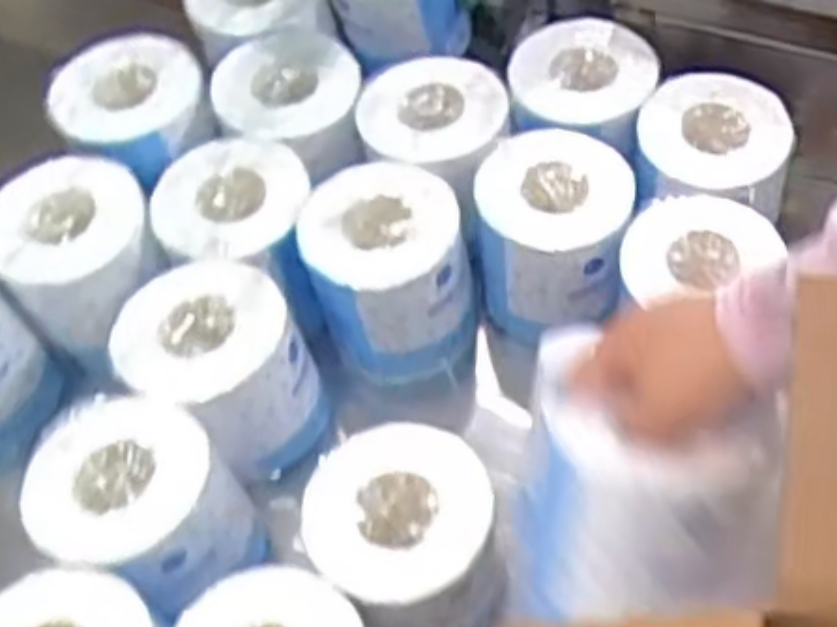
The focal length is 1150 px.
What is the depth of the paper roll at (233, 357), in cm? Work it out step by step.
Edge pixels: (141, 287), (323, 433)
True size ≈ 14.2 cm
Size in pixels = sqrt((323 - 141)^2 + (433 - 287)^2) = 233 px
Distance from the camera = focal length * true size / size in pixels = 1150 * 14.2 / 233 = 70.1 cm
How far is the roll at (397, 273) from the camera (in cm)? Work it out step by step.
Edge pixels: (386, 162), (386, 384)
True size ≈ 14.5 cm
Size in pixels = 384 - 162 = 222 px
Distance from the camera = focal length * true size / size in pixels = 1150 * 14.5 / 222 = 75.1 cm
